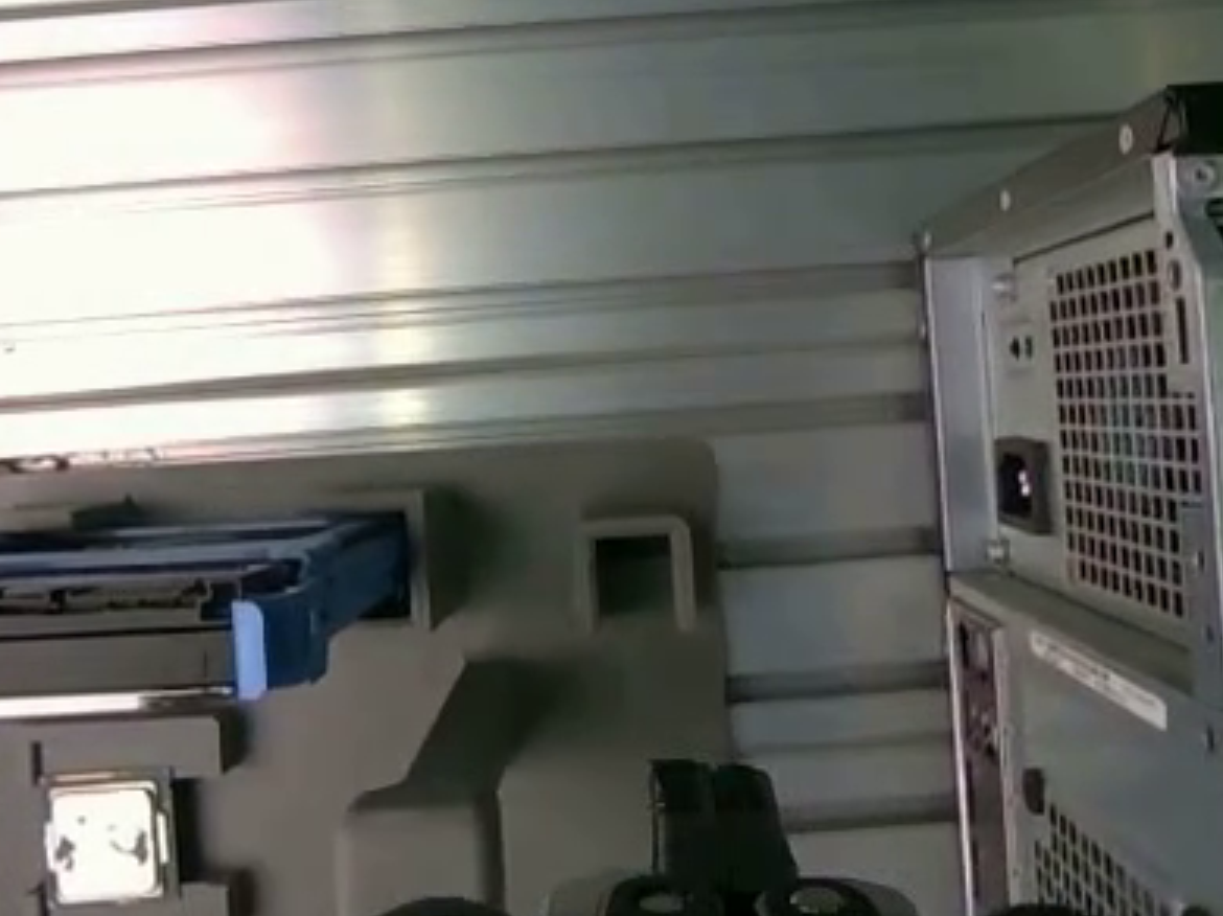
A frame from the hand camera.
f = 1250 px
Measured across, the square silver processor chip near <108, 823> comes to 1.3 in.
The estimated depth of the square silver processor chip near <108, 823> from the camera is 13.6 in.
